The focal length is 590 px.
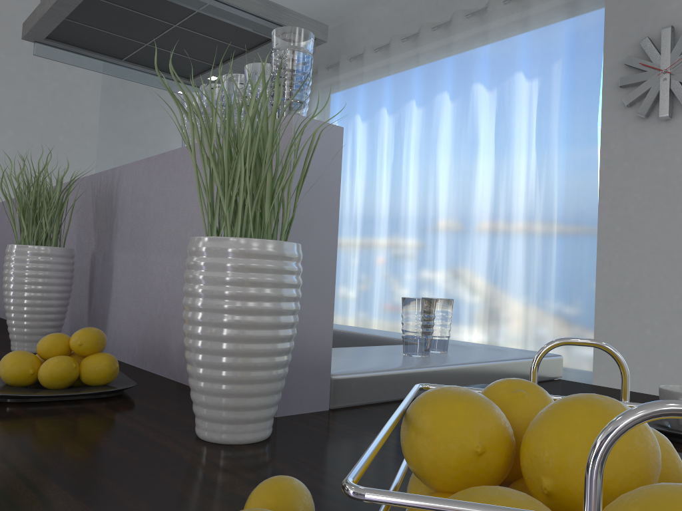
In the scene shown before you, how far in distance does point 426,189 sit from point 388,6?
177cm

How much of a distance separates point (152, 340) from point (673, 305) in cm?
287

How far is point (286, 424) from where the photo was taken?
82cm

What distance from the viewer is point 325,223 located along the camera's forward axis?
0.91 m

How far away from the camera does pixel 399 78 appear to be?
4849 mm

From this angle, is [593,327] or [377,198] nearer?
[593,327]

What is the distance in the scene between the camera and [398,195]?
15.7ft

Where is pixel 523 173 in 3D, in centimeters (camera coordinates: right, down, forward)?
(121, -54, 390)

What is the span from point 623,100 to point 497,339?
1.69m

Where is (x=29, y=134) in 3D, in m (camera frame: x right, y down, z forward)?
(-1.97, -0.77, 3.73)

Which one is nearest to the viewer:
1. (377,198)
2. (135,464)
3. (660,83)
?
(135,464)

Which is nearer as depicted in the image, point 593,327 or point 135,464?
point 135,464

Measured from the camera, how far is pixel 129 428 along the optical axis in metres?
0.75

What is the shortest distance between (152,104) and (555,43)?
3310 mm

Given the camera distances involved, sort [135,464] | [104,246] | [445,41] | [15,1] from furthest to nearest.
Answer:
[445,41] > [15,1] > [104,246] > [135,464]

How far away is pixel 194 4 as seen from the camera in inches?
80.2

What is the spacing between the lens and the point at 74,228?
1615 millimetres

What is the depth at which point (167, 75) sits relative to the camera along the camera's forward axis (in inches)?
115

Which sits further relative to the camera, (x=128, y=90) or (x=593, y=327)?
(x=128, y=90)

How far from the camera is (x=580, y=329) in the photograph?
140 inches

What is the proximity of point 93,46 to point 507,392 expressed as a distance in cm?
278

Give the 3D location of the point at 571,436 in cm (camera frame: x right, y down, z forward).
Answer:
(9, 7, 23)

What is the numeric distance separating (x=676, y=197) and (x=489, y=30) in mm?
1811
